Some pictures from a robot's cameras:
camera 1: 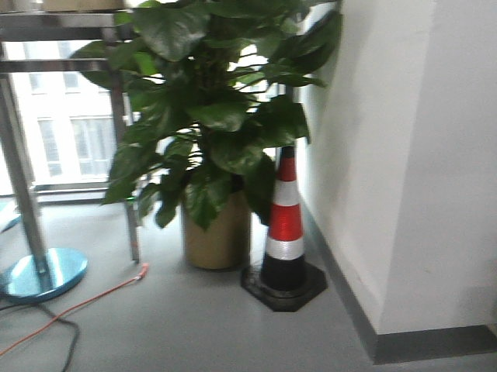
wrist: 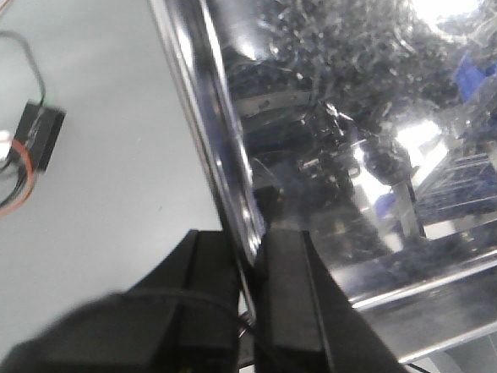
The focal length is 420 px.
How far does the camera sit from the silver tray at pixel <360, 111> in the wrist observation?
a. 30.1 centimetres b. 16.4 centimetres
b
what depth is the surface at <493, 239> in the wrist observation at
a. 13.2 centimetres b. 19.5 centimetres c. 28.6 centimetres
b
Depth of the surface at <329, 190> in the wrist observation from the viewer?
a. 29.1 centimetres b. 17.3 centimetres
b
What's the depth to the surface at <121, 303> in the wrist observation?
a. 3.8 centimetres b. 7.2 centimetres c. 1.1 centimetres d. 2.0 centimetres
b
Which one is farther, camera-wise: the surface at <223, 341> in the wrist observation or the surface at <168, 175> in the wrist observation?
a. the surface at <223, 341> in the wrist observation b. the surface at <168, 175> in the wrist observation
b
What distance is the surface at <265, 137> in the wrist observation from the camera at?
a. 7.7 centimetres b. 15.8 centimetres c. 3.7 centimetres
b
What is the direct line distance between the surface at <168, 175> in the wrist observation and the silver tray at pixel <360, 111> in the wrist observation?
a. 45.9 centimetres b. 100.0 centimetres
b
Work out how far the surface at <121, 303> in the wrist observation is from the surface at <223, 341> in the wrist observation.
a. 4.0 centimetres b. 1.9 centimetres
b
